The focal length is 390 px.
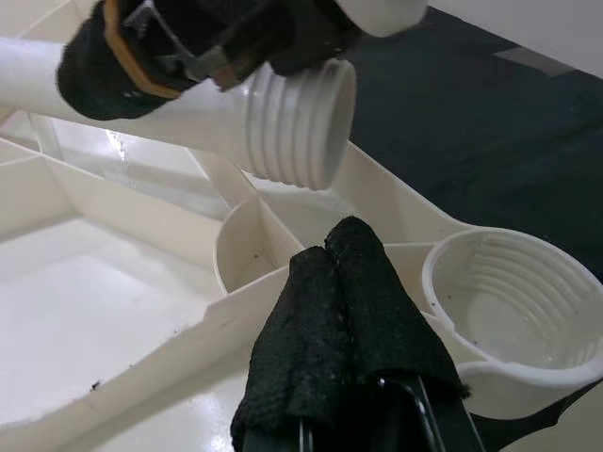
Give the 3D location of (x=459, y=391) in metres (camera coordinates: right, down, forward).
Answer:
(0.022, 0.026, 0.056)

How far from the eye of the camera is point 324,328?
60 millimetres

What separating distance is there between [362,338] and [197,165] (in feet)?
0.615

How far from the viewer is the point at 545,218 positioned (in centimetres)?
22.3

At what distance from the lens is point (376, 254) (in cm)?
7.8

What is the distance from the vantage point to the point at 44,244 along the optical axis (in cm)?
18.2

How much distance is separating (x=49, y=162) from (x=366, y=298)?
183mm

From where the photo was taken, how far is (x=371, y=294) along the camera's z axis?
65mm

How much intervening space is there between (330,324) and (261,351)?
12 mm

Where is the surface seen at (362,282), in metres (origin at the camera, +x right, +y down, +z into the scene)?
(0.010, 0.011, 0.068)

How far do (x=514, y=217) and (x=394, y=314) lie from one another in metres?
0.195

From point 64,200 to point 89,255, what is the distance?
0.033 m

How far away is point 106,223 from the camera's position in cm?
18.8

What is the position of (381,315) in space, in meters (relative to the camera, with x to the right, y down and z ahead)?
(0.012, 0.015, 0.061)

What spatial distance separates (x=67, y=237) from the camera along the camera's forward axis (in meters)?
0.185

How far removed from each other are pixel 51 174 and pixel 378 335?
0.192m

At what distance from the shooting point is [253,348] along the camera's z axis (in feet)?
0.208

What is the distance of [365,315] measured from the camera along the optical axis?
0.203 feet
